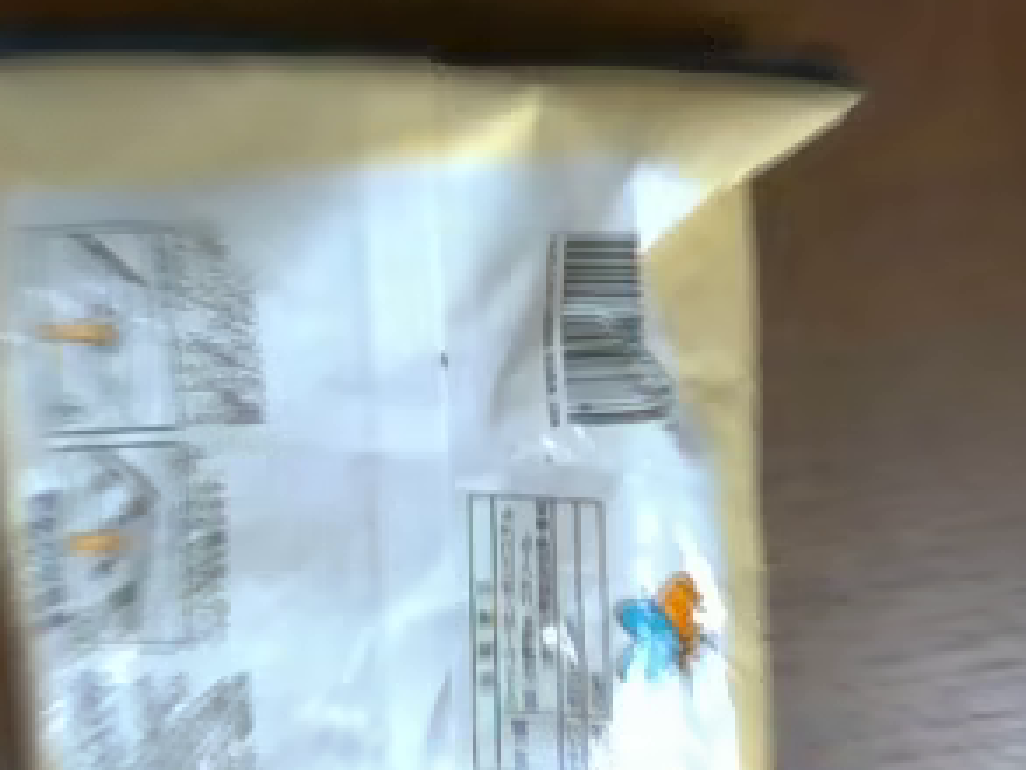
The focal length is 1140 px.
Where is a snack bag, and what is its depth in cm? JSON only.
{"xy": [253, 540], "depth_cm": 18.5}
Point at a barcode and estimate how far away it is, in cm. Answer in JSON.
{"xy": [583, 295], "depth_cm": 17.4}
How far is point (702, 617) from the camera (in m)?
0.187
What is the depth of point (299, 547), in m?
0.185
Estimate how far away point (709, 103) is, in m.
0.172
